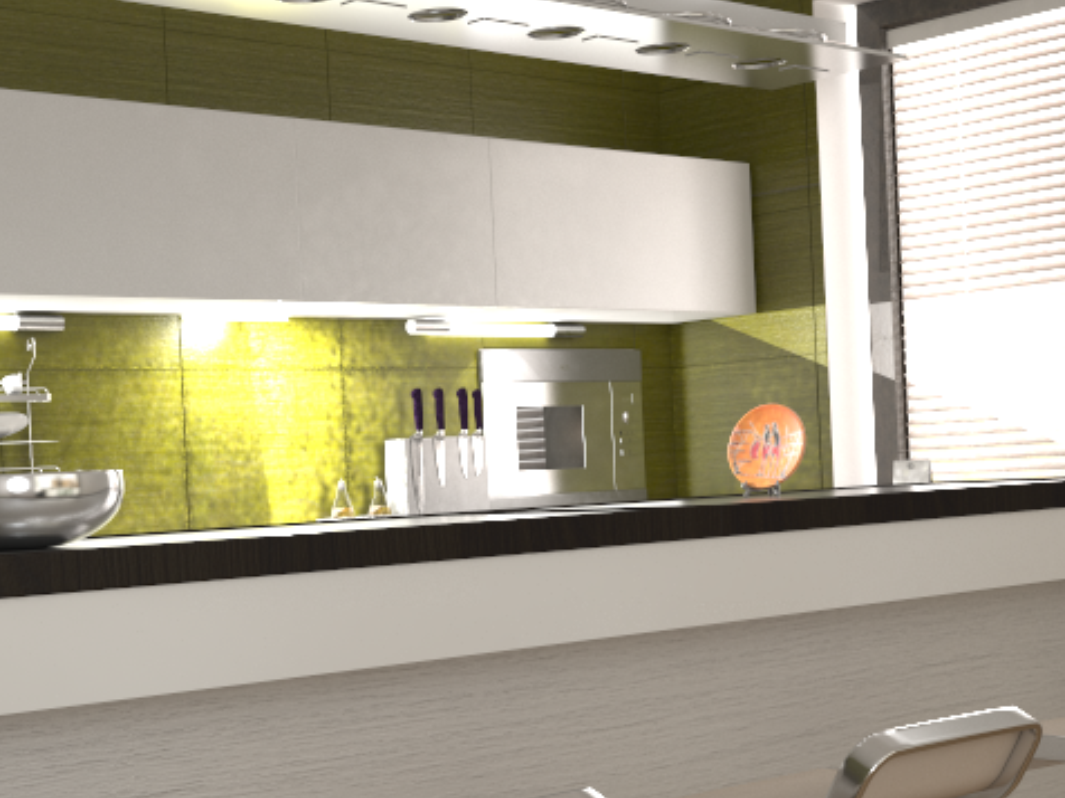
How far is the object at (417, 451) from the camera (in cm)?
512.7
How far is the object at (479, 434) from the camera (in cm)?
526.2
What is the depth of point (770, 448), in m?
4.128
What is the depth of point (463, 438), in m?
5.224
